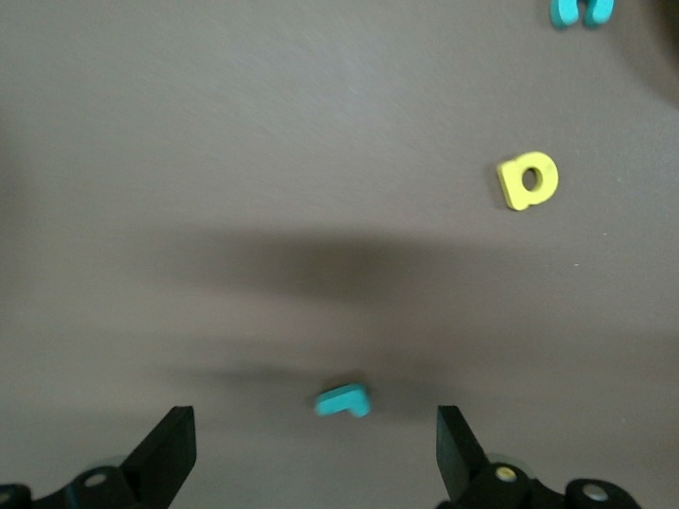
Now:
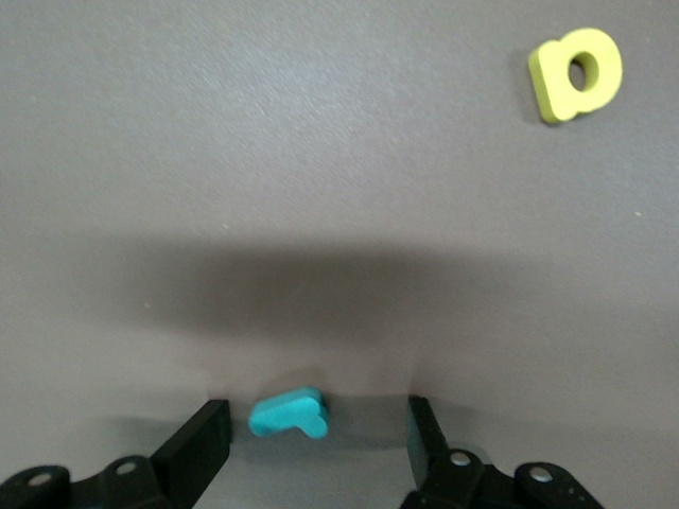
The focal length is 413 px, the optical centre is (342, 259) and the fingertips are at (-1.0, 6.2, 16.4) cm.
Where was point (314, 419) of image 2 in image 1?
[360, 404]
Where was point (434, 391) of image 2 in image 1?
[453, 381]
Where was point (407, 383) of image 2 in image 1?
[431, 372]
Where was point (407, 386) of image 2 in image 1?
[431, 375]
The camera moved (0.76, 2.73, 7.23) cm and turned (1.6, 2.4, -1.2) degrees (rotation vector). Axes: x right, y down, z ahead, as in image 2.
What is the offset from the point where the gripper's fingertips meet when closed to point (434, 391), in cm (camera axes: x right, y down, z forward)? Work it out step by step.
In image 1: (453, 381)
Lens distortion: small
Corrected for the turn = (453, 381) rotated by (-1.6, -2.4, 1.2) degrees = (433, 394)
Shift in y = 394 - 391 = 3 px, too small to triangulate
Depth ≈ 14.8 cm
Right of the camera = (x - centre x) * depth / focal length = (434 - 342) * 14.8 / 413 = 3.3 cm
Down from the camera = (y - centre y) * depth / focal length = (391 - 259) * 14.8 / 413 = 4.7 cm
Offset = (right, down, depth) - fingertips = (3.3, 4.7, 14.8) - (-1.0, 6.2, 16.4) = (4.3, -1.5, -1.6) cm
Between the fingers? maybe
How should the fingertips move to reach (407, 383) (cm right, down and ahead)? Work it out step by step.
In image 1: (431, 372)
Lens distortion: too large to triangulate
Depth ≈ 14.6 cm
Right of the camera = (x - centre x) * depth / focal length = (407 - 342) * 14.6 / 413 = 2.3 cm
Down from the camera = (y - centre y) * depth / focal length = (383 - 259) * 14.6 / 413 = 4.4 cm
Offset = (right, down, depth) - fingertips = (2.3, 4.4, 14.6) - (-1.0, 6.2, 16.4) = (3.3, -1.8, -1.8) cm
Between the fingers? no
